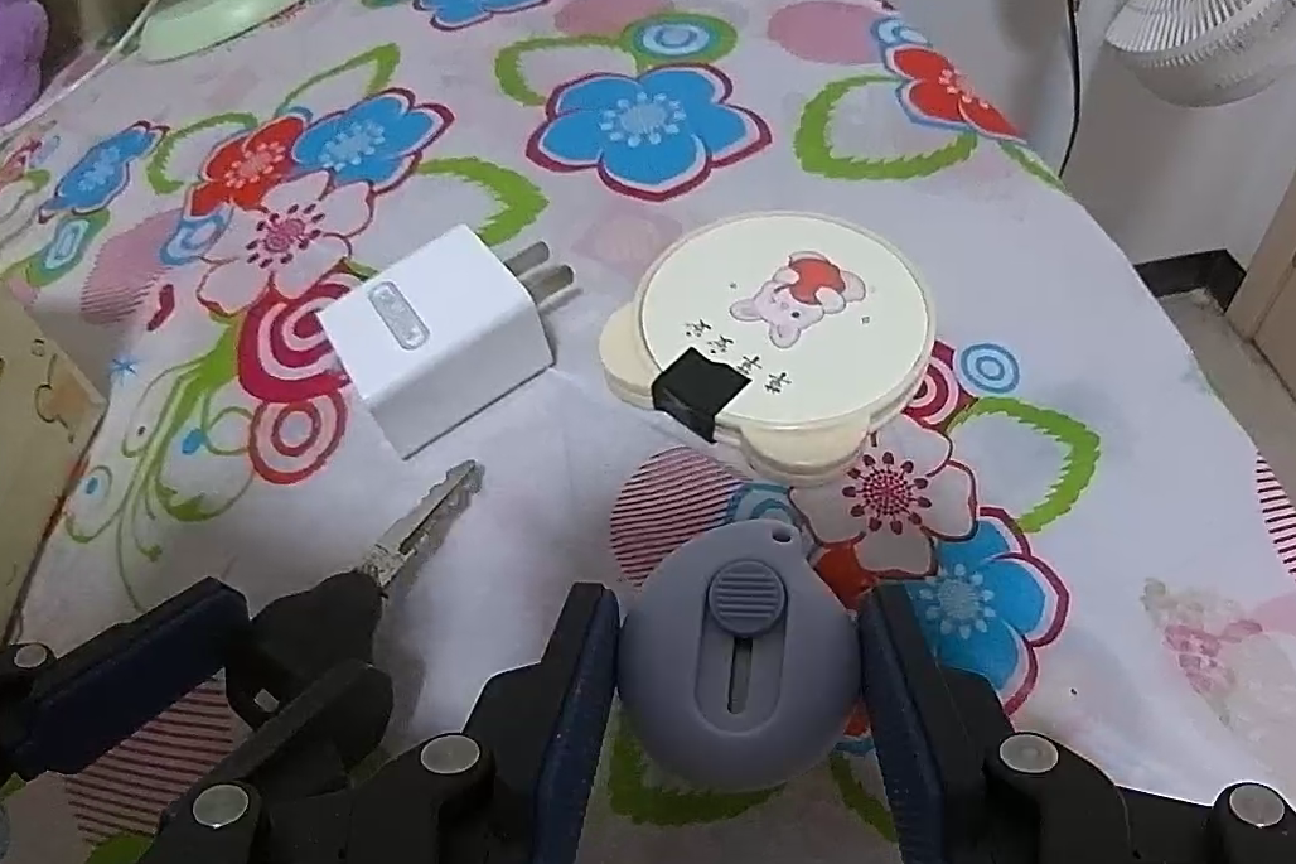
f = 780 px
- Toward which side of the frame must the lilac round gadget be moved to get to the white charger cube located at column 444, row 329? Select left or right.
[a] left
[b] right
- a
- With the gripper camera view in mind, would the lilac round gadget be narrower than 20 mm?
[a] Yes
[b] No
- b
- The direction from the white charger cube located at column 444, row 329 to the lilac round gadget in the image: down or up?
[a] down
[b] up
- a
